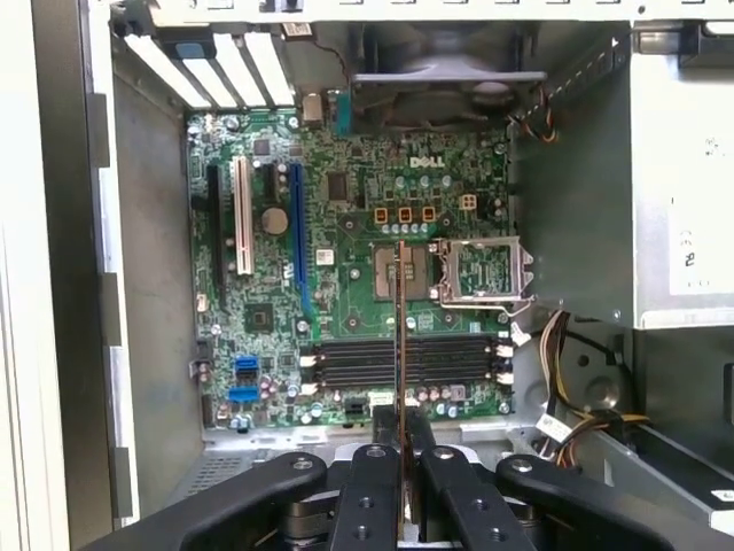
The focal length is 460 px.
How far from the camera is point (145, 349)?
0.883ft

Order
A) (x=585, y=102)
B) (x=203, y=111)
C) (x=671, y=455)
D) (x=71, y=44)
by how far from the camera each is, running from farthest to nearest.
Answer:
(x=203, y=111)
(x=671, y=455)
(x=585, y=102)
(x=71, y=44)

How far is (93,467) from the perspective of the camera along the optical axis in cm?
19.5

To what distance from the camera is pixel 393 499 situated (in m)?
0.093

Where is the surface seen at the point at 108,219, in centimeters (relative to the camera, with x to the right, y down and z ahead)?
(-11.3, -2.6, 19.5)

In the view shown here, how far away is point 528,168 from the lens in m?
0.336

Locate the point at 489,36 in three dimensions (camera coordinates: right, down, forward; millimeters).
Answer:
(56, -112, 206)

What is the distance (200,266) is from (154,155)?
3.53 inches

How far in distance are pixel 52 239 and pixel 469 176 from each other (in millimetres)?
274

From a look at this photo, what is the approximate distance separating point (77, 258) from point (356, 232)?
198 millimetres

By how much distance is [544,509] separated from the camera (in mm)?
100

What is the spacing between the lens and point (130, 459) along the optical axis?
7.88 inches

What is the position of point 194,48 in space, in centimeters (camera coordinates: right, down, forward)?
(-8.3, -11.0, 21.4)

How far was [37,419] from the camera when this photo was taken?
354 mm

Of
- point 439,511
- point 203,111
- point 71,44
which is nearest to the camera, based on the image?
point 439,511

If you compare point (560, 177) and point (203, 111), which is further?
point (203, 111)

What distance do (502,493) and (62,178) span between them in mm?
202

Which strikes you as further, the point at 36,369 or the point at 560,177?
the point at 36,369

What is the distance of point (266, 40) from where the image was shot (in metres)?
0.231

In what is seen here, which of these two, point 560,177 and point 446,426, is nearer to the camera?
point 560,177

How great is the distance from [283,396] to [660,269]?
0.266 metres

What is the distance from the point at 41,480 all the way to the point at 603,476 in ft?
1.399

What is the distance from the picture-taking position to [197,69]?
0.268 meters
